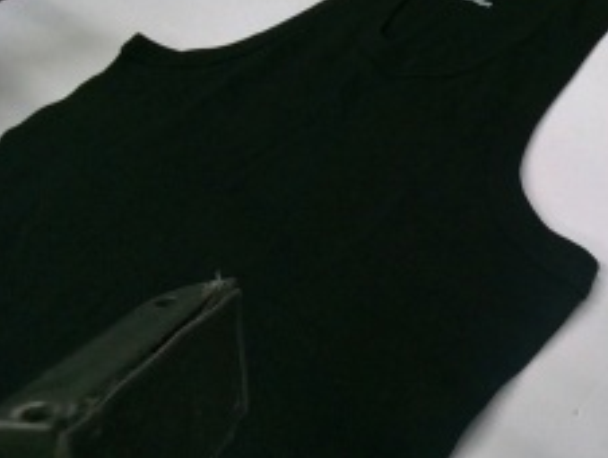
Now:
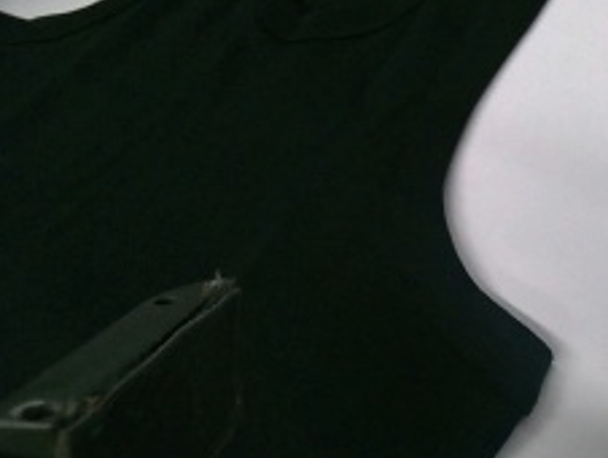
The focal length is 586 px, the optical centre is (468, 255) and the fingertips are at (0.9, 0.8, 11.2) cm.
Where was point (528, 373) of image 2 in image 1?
[582, 272]
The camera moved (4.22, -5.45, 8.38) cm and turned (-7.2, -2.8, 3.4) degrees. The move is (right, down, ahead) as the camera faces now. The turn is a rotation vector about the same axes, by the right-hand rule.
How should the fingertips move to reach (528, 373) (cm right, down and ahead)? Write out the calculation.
Match in image 1: (582, 272)
Lens distortion: small
With the camera's turn undone = (582, 272) rotated by (7.2, 2.8, -3.4) degrees = (611, 190)
Disparity in y = 190 - 373 = -183 px
Pixels from centre = 190 - 255 = -65 px
Depth = (focal length * move down - pixels from centre * move ahead) / disparity = (586 * (-5.45) - (-65) * 8.38) / (-183) = (-3193.7 - (-544.7)) / (-183) = -2649 / (-183) = 14.5 cm
Right of the camera = (x - centre x) * depth / focal length = (528 - 468) * 14.5 / 586 = 1.5 cm
Down from the camera = (y - centre y) * depth / focal length = (373 - 255) * 14.5 / 586 = 2.9 cm
From the fingertips = (right, down, depth) - fingertips = (1.5, 2.9, 14.5) - (0.9, 0.8, 11.2) = (0.6, 2.1, 3.3) cm
If I closed now, would that point be between the fingertips? no
